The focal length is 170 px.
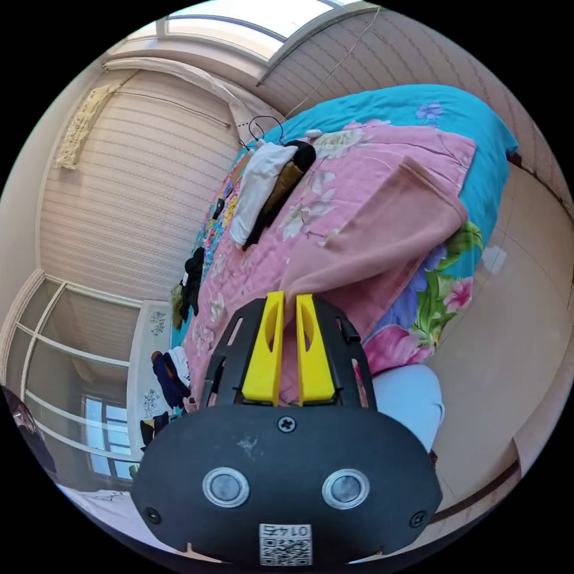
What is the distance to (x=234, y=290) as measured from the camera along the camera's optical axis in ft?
1.600

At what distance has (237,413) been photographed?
46 millimetres

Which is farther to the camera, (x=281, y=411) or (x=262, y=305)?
(x=262, y=305)

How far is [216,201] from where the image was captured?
1.175m

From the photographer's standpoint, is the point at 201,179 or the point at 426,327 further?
the point at 201,179

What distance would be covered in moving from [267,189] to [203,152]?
140.0cm

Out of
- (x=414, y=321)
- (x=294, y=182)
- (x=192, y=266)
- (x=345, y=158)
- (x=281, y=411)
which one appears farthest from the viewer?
(x=192, y=266)

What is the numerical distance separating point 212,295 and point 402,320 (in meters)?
0.645

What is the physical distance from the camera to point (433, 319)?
6.45 inches

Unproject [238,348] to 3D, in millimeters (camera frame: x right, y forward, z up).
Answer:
(-24, 76, -26)

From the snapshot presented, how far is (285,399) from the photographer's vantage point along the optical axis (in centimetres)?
26.2

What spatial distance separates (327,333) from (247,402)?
50 millimetres

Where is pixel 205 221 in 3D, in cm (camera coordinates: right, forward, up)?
(-74.8, 133.3, 64.8)

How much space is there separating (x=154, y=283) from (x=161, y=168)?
119.9 centimetres

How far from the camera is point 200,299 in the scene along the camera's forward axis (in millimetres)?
776

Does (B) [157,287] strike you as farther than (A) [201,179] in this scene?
Yes

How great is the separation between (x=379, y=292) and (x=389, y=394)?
0.123 meters

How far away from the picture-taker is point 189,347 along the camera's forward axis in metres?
0.805

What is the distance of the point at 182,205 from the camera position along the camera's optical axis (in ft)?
4.158

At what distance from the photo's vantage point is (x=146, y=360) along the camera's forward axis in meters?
1.097

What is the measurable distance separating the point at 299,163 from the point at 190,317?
1.018 meters

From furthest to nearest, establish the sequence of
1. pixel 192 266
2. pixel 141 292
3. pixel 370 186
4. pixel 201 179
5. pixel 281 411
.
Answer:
pixel 141 292 → pixel 201 179 → pixel 192 266 → pixel 370 186 → pixel 281 411

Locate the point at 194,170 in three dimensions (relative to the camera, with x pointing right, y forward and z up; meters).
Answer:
(-0.843, 1.124, 1.102)
